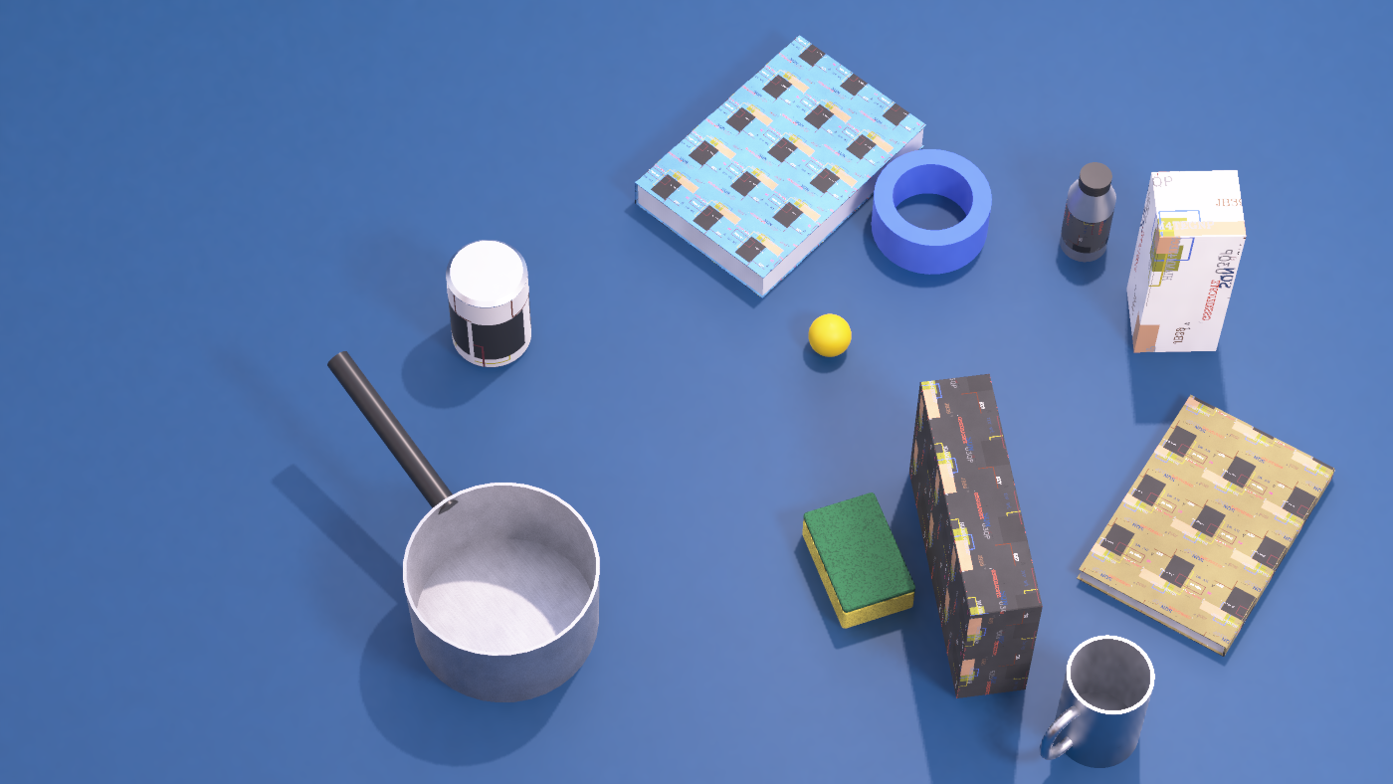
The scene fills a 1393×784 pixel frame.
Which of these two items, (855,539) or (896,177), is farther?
(896,177)

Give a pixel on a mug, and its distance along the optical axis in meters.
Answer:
(1100,703), 2.893 meters

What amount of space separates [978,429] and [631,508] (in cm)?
34.0

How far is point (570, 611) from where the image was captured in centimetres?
293.7

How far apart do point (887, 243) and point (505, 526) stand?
467mm

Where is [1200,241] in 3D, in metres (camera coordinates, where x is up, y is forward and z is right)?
(0.133, 2.933, 0.446)

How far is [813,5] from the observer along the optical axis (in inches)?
129.97

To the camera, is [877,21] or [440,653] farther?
[877,21]

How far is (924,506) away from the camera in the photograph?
9.671ft

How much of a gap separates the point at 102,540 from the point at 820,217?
0.73 meters

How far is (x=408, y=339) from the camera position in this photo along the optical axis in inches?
121.68

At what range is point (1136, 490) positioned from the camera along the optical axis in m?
2.99

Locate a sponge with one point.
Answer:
(858, 560)

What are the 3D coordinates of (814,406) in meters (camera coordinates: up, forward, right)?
(-0.013, 3.056, 0.109)

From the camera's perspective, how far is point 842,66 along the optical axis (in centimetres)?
321.8

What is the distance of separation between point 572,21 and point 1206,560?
84.5 centimetres

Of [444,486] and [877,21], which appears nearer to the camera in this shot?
[444,486]

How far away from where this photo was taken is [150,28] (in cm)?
328.0

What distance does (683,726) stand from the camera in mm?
2883
